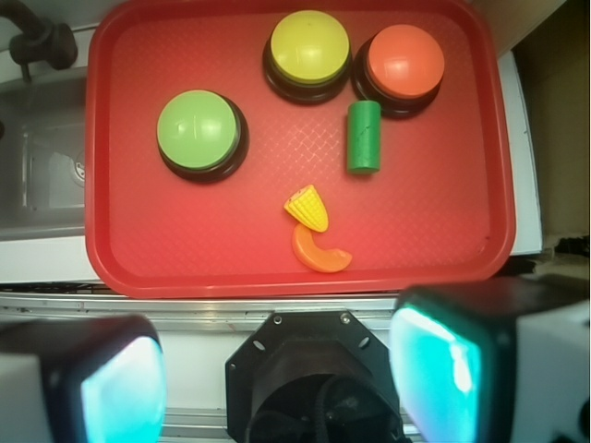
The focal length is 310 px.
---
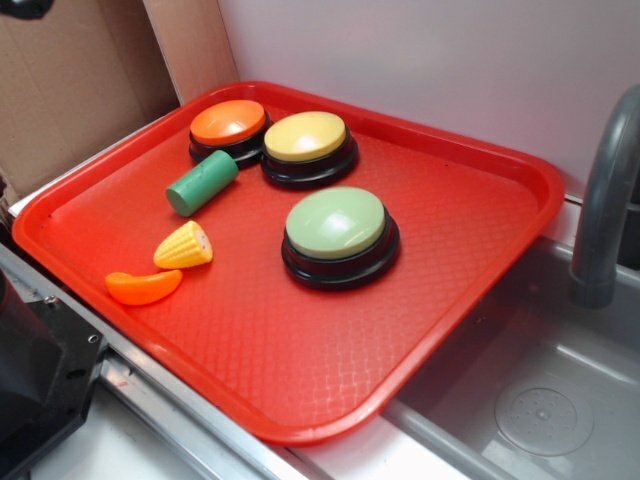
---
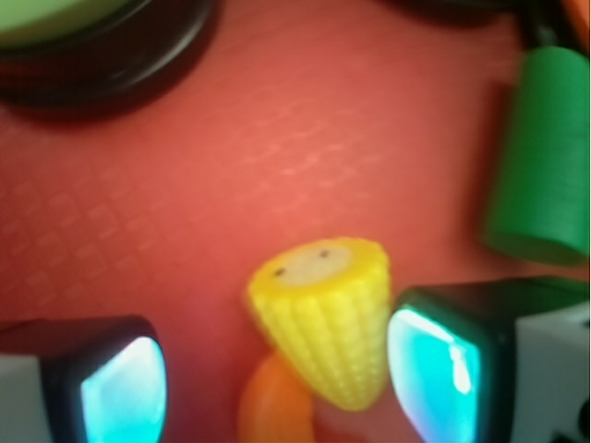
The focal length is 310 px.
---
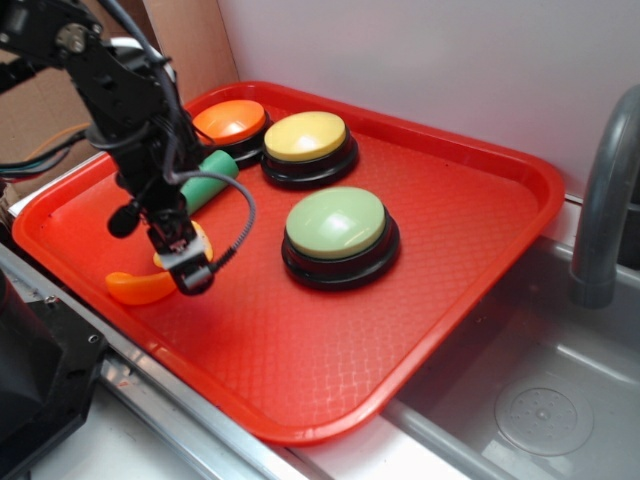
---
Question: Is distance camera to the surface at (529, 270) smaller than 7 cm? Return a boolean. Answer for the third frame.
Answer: false

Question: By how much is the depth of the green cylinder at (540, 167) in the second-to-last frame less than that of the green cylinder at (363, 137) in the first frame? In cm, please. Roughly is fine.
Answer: 19

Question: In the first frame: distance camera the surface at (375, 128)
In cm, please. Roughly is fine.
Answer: 27

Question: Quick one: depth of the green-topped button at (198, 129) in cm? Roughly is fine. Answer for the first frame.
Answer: 26

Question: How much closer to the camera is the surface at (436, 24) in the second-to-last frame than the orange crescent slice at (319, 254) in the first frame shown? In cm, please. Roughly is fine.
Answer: 18

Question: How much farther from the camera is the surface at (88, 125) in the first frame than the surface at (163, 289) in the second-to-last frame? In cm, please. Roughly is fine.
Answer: 20

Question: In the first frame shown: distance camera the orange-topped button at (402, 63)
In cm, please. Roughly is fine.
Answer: 26

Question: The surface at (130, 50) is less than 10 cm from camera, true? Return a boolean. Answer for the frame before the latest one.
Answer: true

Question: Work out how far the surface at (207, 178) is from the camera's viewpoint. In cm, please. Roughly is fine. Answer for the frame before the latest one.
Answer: 9

